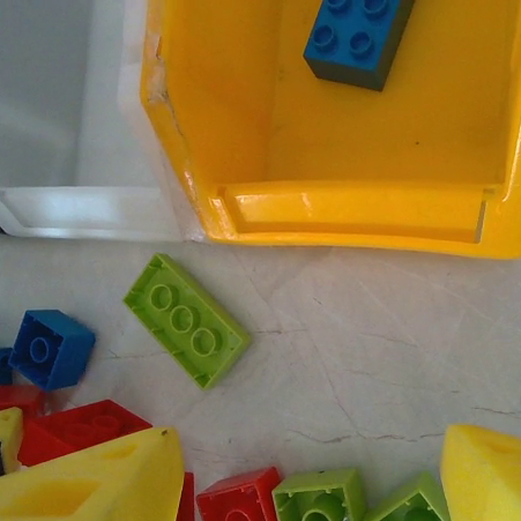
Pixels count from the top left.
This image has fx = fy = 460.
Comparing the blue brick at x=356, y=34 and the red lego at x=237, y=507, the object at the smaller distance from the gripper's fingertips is the red lego.
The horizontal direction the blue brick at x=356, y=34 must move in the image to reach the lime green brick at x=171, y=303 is left.
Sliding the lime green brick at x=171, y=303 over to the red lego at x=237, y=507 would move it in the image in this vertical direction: down.
